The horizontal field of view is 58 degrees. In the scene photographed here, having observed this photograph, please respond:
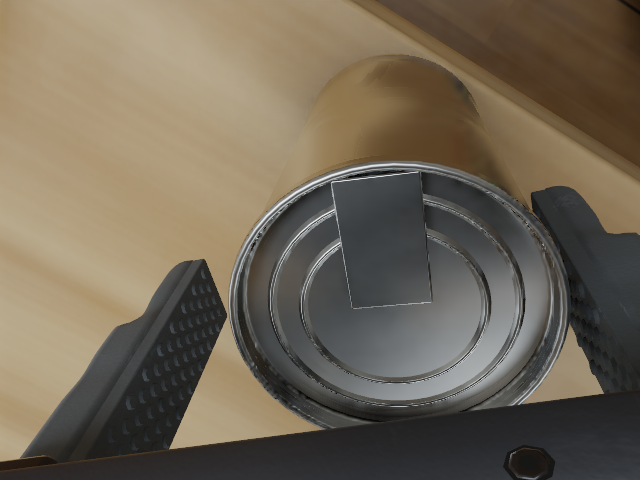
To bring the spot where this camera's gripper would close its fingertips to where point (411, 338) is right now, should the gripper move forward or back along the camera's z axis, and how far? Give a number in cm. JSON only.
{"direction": "back", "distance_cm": 5.2}

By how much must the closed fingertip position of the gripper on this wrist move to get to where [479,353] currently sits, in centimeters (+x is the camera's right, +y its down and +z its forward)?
(1.6, 1.5, -5.2)

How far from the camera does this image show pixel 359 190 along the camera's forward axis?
0.09m

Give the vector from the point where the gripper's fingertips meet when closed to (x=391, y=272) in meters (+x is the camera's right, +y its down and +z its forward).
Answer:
(-0.001, 0.000, -0.060)

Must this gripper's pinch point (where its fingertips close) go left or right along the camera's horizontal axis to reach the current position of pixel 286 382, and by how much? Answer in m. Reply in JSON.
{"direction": "left", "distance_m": 0.019}

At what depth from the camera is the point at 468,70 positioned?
183 mm

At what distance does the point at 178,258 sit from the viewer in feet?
0.70

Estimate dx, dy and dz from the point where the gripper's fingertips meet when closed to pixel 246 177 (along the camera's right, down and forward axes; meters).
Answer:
(-0.038, -0.026, 0.042)

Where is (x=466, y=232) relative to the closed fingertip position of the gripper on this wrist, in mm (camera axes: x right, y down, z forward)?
(11, -6, -62)

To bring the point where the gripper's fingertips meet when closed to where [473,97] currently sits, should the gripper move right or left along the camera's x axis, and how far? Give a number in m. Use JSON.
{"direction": "right", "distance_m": 0.035}

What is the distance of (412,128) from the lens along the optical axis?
0.10 m

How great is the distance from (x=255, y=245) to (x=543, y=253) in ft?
0.16

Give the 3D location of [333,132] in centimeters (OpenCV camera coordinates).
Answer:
(0.3, -2.1, 11.2)

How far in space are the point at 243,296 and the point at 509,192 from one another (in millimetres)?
48

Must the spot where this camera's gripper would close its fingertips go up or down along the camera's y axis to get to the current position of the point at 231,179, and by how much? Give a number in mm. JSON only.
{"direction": "up", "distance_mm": 26}

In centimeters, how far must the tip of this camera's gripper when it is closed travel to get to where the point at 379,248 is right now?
6.2

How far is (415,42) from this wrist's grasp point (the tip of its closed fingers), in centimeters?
6.8

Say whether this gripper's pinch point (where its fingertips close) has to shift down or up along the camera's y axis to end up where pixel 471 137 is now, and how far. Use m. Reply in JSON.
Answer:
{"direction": "up", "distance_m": 0.025}

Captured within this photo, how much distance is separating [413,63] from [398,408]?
3.89 inches

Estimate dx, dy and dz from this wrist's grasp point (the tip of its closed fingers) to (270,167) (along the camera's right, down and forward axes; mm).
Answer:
(-29, -30, 39)
